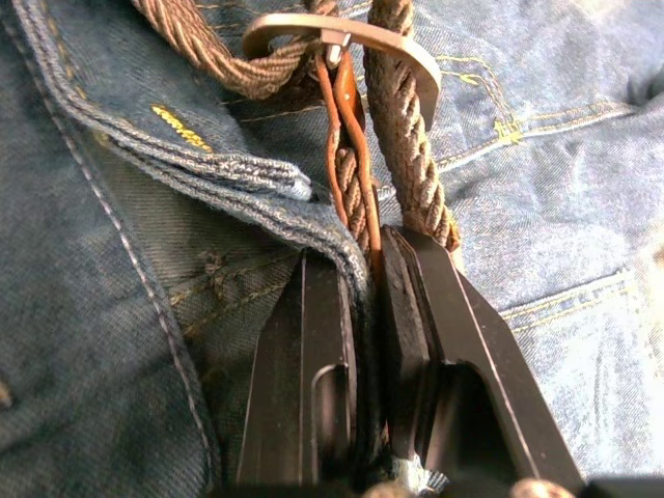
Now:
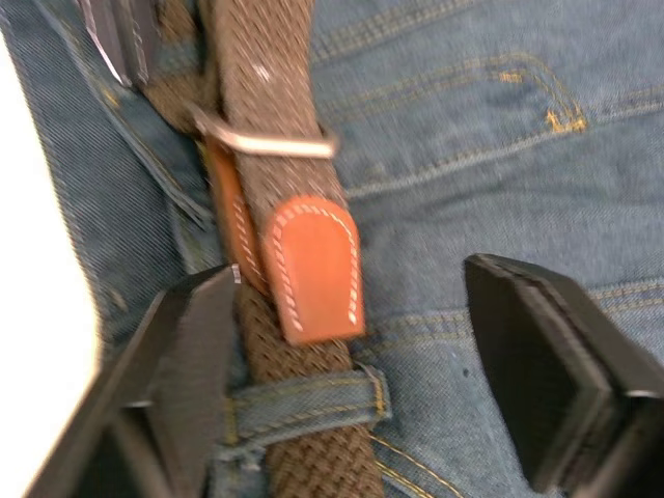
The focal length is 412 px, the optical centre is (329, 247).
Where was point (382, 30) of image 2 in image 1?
hidden
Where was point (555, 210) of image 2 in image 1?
hidden
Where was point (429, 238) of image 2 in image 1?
hidden
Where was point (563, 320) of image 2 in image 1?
on the gripper
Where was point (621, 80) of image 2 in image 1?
[536, 100]
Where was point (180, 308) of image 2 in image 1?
on the gripper
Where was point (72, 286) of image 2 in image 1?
out of view
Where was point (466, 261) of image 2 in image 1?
on the gripper
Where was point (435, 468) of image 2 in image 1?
out of view
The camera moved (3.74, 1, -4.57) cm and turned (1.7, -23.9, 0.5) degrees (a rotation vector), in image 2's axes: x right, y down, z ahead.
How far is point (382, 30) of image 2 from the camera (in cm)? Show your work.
Same point in image 1: hidden, so can't triangulate
Estimated depth ≈ 17.8 cm
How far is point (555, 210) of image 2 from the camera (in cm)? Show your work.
Same point in image 1: hidden, so can't triangulate
Estimated depth ≈ 16.9 cm
